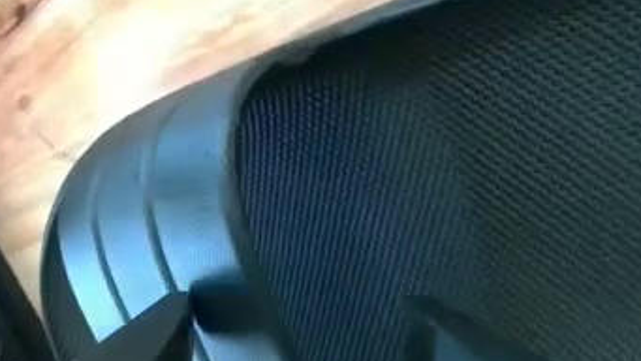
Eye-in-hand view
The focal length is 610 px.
Would you say the spot at (93, 273) lies more than 8 centimetres from where the camera is? Answer: yes
Need depth of the spot at (230, 179) from the camera. Use cm. Digits only. Answer: 9.8
Please identify which of the spot at (485, 91) and the spot at (220, 252) is nearest the camera. Answer: spot at (220, 252)
depth check: the spot at (132, 38) beyond the spot at (346, 179)? Answer: yes
Camera-to-spot at (215, 190) range, in cm? Digits only. Answer: 9.8
What's the length of the vector from the spot at (485, 91) to the spot at (230, 179), in cm? Digits only. Answer: 6.3
